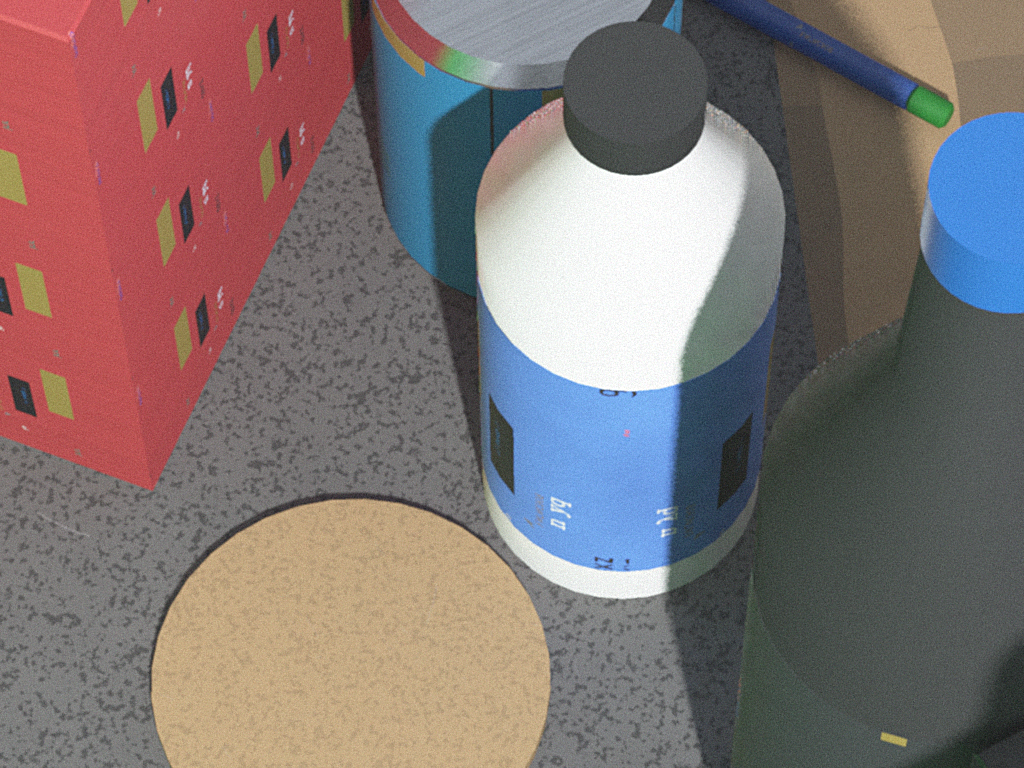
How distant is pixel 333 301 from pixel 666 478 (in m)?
0.13

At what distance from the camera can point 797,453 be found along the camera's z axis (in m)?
0.78

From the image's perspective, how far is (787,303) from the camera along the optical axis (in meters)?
1.03

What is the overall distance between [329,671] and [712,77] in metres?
0.20

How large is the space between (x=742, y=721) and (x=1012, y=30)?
0.859ft

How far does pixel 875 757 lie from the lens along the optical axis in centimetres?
82.3

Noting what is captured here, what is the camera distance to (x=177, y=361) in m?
0.99

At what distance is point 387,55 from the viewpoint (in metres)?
0.96

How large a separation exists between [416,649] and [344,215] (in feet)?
0.41

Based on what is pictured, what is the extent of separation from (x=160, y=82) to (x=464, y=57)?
7.7cm

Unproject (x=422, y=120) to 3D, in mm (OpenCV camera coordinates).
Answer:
(-21, -62, 964)

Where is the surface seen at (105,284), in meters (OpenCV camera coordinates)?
(-0.091, -0.022, 0.915)

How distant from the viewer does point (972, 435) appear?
29.21 inches

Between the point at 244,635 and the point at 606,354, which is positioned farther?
the point at 244,635

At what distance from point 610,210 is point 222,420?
183 mm

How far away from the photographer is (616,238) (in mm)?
866

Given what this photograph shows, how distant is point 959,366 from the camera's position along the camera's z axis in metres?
0.72

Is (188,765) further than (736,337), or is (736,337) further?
(188,765)

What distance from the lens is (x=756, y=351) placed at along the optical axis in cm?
91.3

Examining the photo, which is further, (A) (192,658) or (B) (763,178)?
(A) (192,658)

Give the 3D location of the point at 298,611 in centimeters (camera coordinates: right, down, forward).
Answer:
(-5.1, 5.5, 98.6)
